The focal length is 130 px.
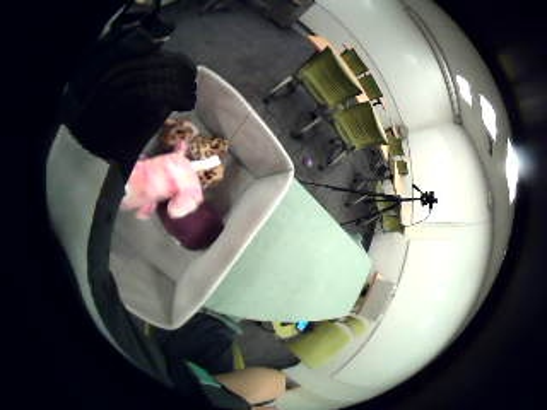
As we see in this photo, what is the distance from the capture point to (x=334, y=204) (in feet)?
4.930

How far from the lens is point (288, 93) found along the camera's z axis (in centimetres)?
123.8

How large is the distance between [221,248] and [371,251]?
9.912 ft

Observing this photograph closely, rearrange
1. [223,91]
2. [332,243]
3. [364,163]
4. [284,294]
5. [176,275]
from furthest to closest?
[364,163] > [332,243] > [284,294] > [176,275] > [223,91]

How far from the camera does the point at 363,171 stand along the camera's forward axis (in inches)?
74.05

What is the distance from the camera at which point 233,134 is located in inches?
9.08

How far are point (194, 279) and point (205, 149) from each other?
23.3 cm

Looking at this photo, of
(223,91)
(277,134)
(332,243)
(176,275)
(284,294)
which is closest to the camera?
(223,91)

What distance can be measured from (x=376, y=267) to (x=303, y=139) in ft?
8.869

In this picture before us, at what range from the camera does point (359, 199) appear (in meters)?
1.564

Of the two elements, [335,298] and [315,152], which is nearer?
[335,298]

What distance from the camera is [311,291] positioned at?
0.406 m

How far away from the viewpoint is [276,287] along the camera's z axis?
1.108ft

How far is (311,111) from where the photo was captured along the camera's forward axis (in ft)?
4.559

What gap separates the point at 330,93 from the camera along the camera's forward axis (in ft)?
2.335

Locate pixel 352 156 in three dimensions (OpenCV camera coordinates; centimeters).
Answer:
(116.2, -63.5, 176.4)

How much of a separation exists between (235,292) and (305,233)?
0.870 ft

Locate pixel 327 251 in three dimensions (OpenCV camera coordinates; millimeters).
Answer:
(184, 203, 437)

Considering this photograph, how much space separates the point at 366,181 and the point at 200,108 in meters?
1.960

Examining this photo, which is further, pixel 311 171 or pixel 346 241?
pixel 311 171

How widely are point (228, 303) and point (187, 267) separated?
15.4 centimetres

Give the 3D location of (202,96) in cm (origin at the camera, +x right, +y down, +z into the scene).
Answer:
(-14.3, -19.2, 17.9)

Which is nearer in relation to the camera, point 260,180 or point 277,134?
point 260,180
